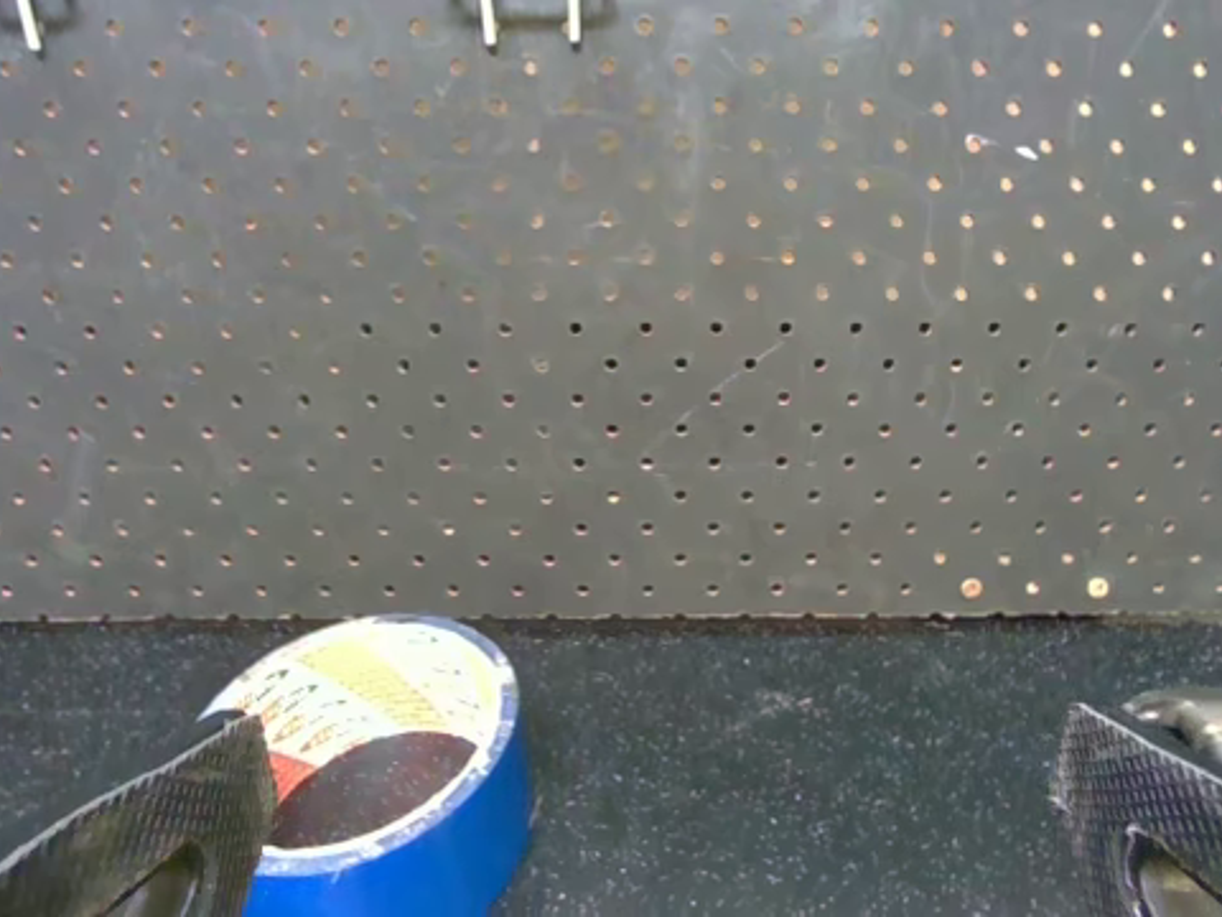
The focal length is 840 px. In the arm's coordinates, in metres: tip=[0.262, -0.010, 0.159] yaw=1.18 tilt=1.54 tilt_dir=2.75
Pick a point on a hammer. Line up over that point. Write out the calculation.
Hammer: pixel (1205, 714)
Going straight down, the gripper lands: below the picture
Gap right in the picture ≈ 0.178 m
Gap up in the picture ≈ 0.127 m
Picture right, in the arm's axes = (cos(yaw), sin(yaw)) = (cos(1.18), sin(1.18)) = (0.381, 0.925)
Picture up, in the arm's axes = (-sin(yaw), cos(yaw)) = (-0.925, 0.381)
Move = gap right × picture right + gap up × picture up = 0.178 × (0.381, 0.925) + 0.127 × (-0.925, 0.381) = (-0.050, 0.213) m
Target = tip + move = (0.262, -0.010) + (-0.050, 0.213) = (0.212, 0.203) m
Length of the move = √((-0.050)² + 0.213²) = 0.219 m
Lined up already (within 0.02 m)? 0.219 ≥ 0.02, so no
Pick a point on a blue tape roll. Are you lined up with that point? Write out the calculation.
Blue tape roll: pixel (428, 864)
Going straight down, the gripper lands: below the picture
Gap right in the picture ≈ -0.060 m
Gap up in the picture ≈ 0.059 m
Picture right, in the arm's axes = (cos(yaw), sin(yaw)) = (cos(1.18), sin(1.18)) = (0.381, 0.925)
Picture up, in the arm's axes = (-sin(yaw), cos(yaw)) = (-0.925, 0.381)
Move = gap right × picture right + gap up × picture up = -0.060 × (0.381, 0.925) + 0.059 × (-0.925, 0.381) = (-0.077, -0.033) m
Target = tip + move = (0.262, -0.010) + (-0.077, -0.033) = (0.185, -0.043) m
Length of the move = √((-0.077)² + (-0.033)²) = 0.084 m
Lined up (within 0.02 m)? 0.084 ≥ 0.02, so no
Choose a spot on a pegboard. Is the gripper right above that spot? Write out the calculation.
Pegboard: pixel (887, 306)
Going straight down, the gripper lands: below the picture
Gap right in the picture ≈ 0.076 m
Gap up in the picture ≈ 0.219 m
Picture right, in the arm's axes = (cos(yaw), sin(yaw)) = (cos(1.18), sin(1.18)) = (0.381, 0.925)
Picture up, in the arm's axes = (-sin(yaw), cos(yaw)) = (-0.925, 0.381)
Move = gap right × picture right + gap up × picture up = 0.076 × (0.381, 0.925) + 0.219 × (-0.925, 0.381) = (-0.174, 0.154) m
Target = tip + move = (0.262, -0.010) + (-0.174, 0.154) = (0.088, 0.144) m
Length of the move = √((-0.174)² + 0.154²) = 0.232 m
Lined up (within 0.02 m)? 0.232 ≥ 0.02, so no
